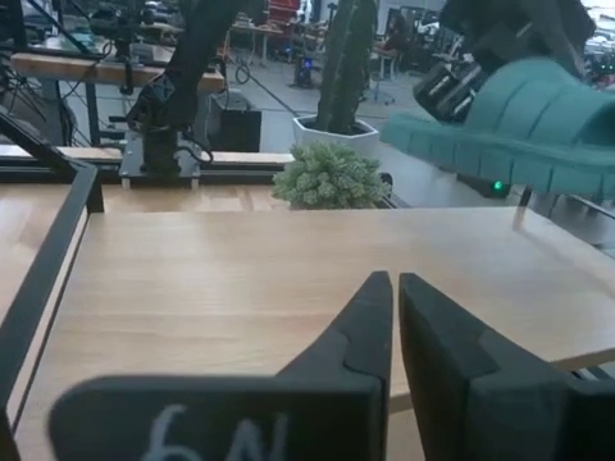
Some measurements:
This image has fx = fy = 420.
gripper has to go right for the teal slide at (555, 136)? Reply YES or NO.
YES.
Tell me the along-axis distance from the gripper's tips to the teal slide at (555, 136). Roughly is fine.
~5 inches.
